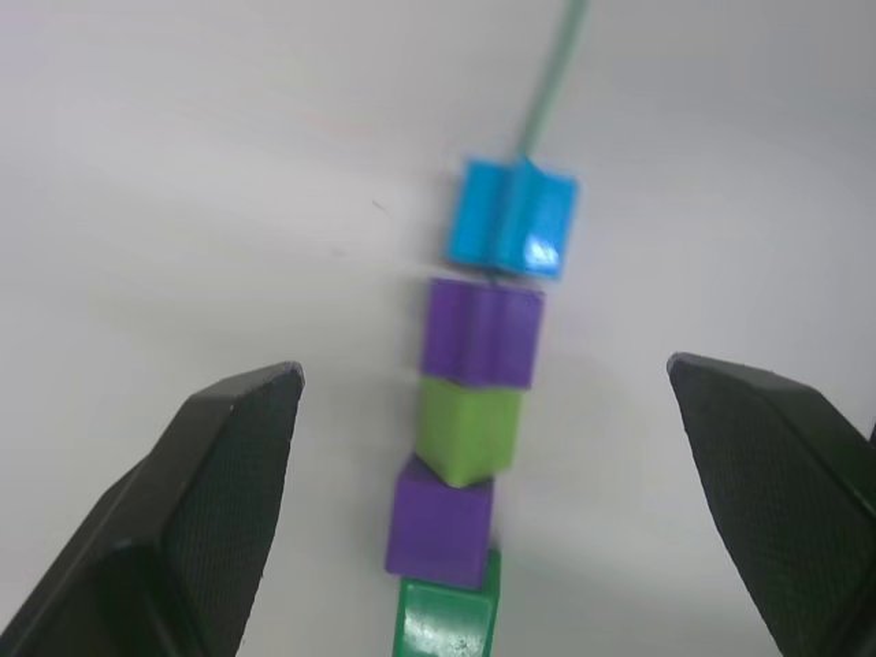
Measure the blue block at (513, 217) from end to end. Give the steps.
Real size ~ 3.1 cm
Edge pixels: (502, 270), (526, 159)
Apparent size = sqrt((526 - 502)**2 + (270 - 159)**2) = 114 px
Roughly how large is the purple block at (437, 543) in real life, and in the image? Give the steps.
Real size ~ 2.9 cm
Edge pixels: (431, 581), (447, 486)
Apparent size = sqrt((447 - 431)**2 + (581 - 486)**2) = 96 px
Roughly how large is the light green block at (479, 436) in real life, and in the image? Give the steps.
Real size ~ 3.1 cm
Edge pixels: (417, 428), (515, 442)
Apparent size = sqrt((515 - 417)**2 + (442 - 428)**2) = 99 px
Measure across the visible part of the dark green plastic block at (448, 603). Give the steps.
Real size ~ 3.0 cm
Edge pixels: (398, 603), (497, 603)
Apparent size = 497 - 398 = 99 px
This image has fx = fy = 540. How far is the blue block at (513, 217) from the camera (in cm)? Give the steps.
Distance from the camera = focal length * real size / apparent size = 540 * 3.1 / 114 = 14.7 cm
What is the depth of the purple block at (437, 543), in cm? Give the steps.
Distance from the camera = focal length * real size / apparent size = 540 * 2.9 / 96 = 16.3 cm
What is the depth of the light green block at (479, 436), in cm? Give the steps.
Distance from the camera = focal length * real size / apparent size = 540 * 3.1 / 99 = 16.9 cm
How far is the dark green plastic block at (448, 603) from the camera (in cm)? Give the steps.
Distance from the camera = focal length * real size / apparent size = 540 * 3.0 / 99 = 16.4 cm
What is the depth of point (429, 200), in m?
0.18
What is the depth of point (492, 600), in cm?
16.2
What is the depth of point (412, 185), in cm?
18.5
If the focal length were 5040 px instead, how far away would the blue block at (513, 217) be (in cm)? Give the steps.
Distance from the camera = focal length * real size / apparent size = 5040 * 3.1 / 114 = 137.1 cm
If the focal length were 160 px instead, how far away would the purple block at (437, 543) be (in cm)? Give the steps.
Distance from the camera = focal length * real size / apparent size = 160 * 2.9 / 96 = 4.8 cm
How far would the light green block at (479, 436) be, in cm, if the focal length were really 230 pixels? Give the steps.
Distance from the camera = focal length * real size / apparent size = 230 * 3.1 / 99 = 7.2 cm
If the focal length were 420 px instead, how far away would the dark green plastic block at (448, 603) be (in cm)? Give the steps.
Distance from the camera = focal length * real size / apparent size = 420 * 3.0 / 99 = 12.7 cm
